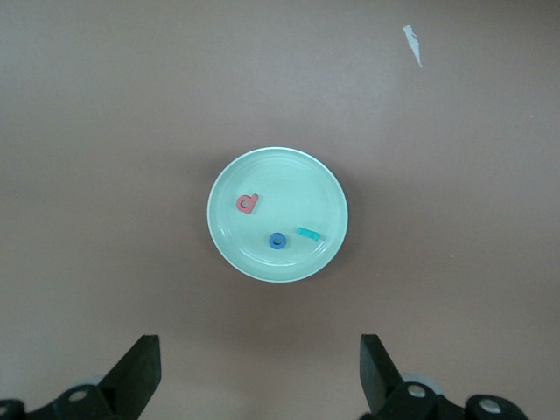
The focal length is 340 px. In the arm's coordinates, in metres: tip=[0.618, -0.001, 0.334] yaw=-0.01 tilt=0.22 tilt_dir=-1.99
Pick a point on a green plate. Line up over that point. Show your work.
Green plate: pixel (289, 180)
Where the gripper would land: (296, 189)
Gap right in the image ≈ -0.010 m
Gap up in the image ≈ 0.012 m
Image right, in the arm's axes = (cos(yaw), sin(yaw)) = (cos(-0.01), sin(-0.01)) = (1.000, -0.010)
Image up, in the arm's axes = (-sin(yaw), cos(yaw)) = (0.010, 1.000)
Move = gap right × image right + gap up × image up = -0.010 × (1.000, -0.010) + 0.012 × (0.010, 1.000) = (-0.010, 0.012) m
Target = tip + move = (0.618, -0.001) + (-0.010, 0.012) = (0.608, 0.011) m
Length of the move = √((-0.010)² + 0.012²) = 0.016 m
Lined up before the move (within 0.02 m)? 0.016 < 0.02, so yes
